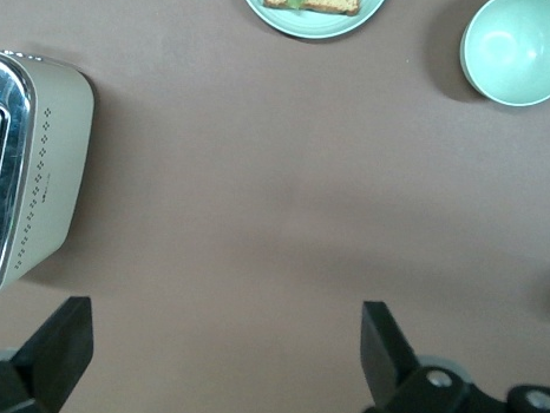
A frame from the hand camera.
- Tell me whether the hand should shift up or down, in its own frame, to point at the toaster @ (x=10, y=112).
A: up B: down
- A
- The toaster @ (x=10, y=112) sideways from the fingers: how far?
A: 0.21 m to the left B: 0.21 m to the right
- A
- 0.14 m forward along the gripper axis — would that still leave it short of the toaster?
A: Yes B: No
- A
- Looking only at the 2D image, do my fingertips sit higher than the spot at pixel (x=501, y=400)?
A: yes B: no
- A
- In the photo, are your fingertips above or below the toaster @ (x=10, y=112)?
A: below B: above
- A
